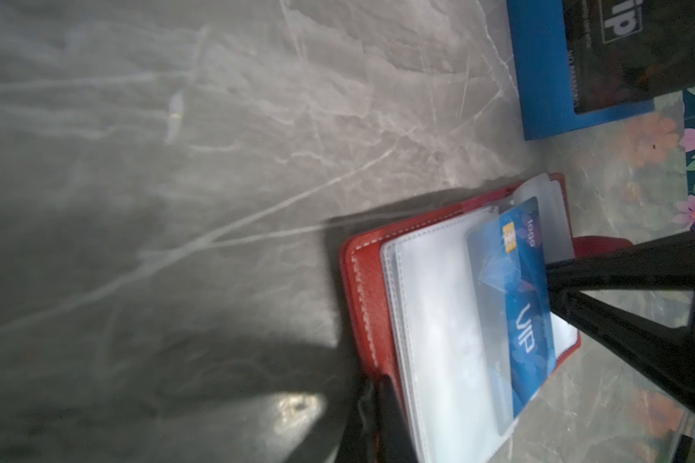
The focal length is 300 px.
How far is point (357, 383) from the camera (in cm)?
9.2
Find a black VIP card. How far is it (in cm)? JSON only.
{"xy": [630, 1], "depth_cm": 13.6}
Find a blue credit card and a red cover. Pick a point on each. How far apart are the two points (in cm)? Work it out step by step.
Blue credit card: pixel (504, 245), depth ≈ 12.2 cm
Red cover: pixel (360, 260), depth ≈ 8.6 cm
Difference across the image ≈ 5.7 cm
Depth difference = 12.2 - 8.6 = 3.6 cm
Distance = √(difference across the image² + depth difference²) = √(5.7² + 3.6²) = 6.7 cm
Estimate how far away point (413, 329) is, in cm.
9.6
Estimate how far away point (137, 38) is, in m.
0.062
